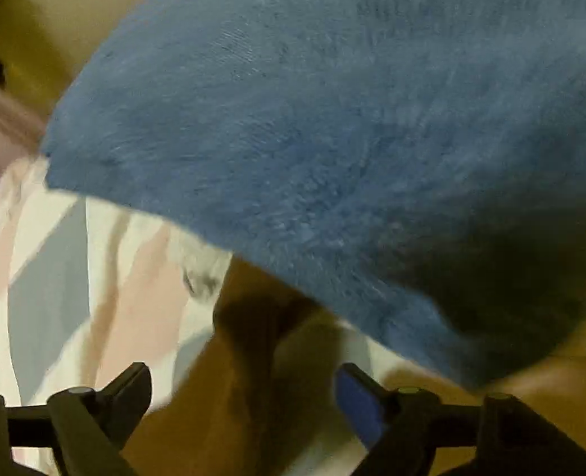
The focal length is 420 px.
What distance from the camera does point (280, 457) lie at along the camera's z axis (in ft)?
0.597

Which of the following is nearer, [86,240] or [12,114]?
[86,240]

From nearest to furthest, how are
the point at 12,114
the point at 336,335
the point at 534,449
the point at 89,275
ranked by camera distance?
the point at 534,449 < the point at 336,335 < the point at 89,275 < the point at 12,114

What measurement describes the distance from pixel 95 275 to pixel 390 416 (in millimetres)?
343

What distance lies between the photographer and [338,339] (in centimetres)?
19.9

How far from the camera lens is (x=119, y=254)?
1.196 feet

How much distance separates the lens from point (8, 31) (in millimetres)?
1374

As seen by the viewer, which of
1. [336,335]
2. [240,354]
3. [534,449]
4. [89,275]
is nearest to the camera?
[534,449]

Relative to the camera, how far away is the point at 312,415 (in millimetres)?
186

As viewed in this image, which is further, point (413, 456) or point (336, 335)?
point (336, 335)

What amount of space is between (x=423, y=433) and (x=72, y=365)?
0.347 meters

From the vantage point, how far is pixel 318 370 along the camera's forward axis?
19.6 cm

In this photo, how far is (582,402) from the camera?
12.5 cm

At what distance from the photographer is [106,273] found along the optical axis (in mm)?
359

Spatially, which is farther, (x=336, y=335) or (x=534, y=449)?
(x=336, y=335)

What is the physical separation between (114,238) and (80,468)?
1.135 feet

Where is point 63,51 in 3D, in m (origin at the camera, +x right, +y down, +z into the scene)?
(-1.003, -0.871, 1.568)

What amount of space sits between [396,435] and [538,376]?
0.104 metres

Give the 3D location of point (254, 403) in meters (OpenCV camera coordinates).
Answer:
(-0.015, 0.065, 0.156)

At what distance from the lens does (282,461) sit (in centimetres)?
18.0

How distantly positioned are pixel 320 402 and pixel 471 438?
11.5 cm

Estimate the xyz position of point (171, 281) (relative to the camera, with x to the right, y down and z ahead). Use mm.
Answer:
(-92, 32, 307)
